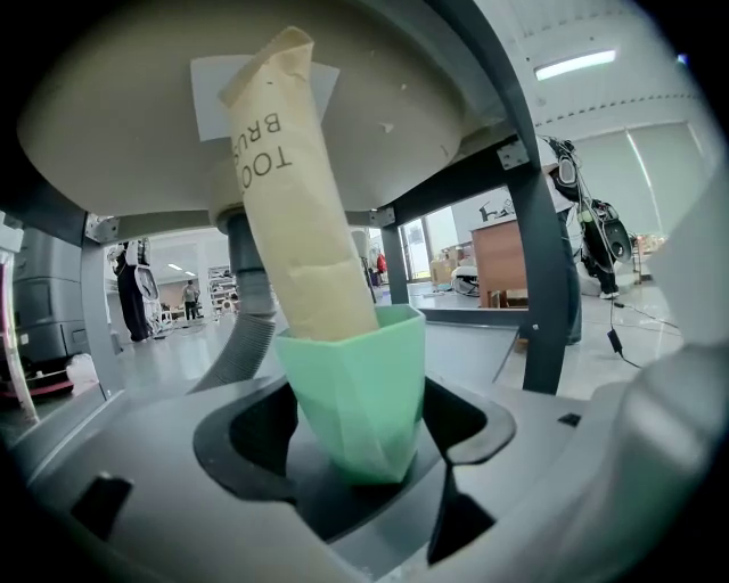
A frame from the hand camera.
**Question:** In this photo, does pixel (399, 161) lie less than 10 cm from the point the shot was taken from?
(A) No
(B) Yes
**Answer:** (A)

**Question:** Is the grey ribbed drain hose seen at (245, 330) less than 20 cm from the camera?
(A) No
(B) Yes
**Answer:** (B)

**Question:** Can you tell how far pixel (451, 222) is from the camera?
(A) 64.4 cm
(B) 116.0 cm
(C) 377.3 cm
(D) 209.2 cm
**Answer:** (C)

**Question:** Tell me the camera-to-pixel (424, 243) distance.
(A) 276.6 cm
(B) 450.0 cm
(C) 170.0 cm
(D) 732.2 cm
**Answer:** (B)

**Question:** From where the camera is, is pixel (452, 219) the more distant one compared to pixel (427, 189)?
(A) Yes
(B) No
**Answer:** (A)

